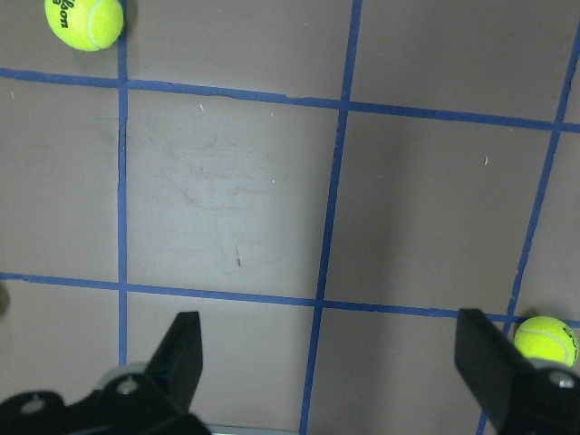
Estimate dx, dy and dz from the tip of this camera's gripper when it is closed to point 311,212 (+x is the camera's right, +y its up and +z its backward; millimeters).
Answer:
(5, 43, -333)

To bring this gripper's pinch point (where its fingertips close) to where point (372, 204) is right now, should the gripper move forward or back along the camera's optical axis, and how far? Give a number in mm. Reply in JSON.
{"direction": "forward", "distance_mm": 332}

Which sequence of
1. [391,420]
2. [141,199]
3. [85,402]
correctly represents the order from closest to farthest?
[85,402] < [141,199] < [391,420]

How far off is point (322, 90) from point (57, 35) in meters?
0.281

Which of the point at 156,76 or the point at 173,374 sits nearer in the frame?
the point at 173,374

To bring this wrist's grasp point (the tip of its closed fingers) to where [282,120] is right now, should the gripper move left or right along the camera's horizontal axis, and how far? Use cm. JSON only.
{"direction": "left", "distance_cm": 2.8}

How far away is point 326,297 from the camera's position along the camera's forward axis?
1.710 ft

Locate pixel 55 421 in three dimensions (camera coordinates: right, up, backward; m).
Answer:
(-0.052, -0.045, -0.092)

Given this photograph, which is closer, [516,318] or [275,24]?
[275,24]

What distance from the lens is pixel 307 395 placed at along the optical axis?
21.95 inches

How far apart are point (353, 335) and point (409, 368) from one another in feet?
0.289

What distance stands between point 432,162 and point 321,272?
0.181 metres

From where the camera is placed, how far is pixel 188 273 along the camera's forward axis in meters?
0.511

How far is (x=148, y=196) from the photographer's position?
1.593ft

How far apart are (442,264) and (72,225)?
0.441m

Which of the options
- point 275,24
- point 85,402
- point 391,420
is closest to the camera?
point 85,402

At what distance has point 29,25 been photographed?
0.436 metres

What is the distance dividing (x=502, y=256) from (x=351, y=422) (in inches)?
11.59

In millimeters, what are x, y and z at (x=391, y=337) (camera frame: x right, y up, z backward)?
(119, -154, -537)

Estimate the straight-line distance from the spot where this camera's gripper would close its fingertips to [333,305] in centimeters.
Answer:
37.4

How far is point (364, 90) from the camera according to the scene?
457 millimetres

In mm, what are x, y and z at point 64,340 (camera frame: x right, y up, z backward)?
(-293, -157, -533)

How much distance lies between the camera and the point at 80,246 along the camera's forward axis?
0.500m

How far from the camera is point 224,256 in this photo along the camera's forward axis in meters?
0.506

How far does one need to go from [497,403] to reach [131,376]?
9.5 cm

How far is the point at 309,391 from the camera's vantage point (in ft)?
1.826

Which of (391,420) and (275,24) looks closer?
(275,24)
